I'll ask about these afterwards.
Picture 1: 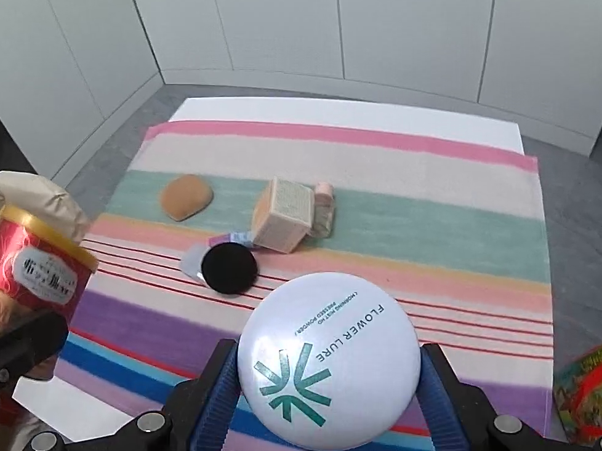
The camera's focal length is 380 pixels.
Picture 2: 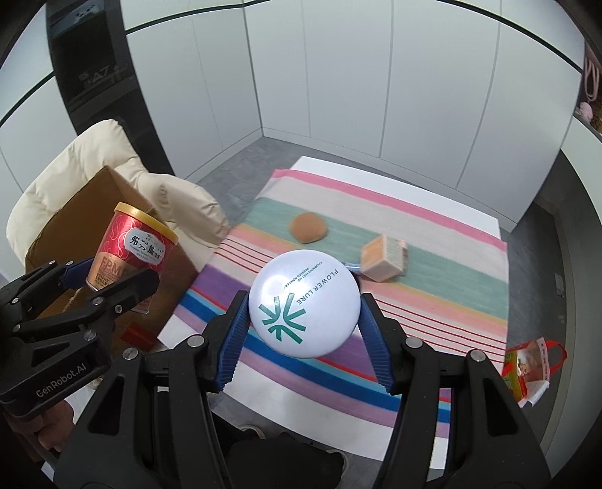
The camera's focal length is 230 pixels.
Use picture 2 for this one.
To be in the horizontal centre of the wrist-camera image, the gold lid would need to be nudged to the right.
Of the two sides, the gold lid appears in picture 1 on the left.
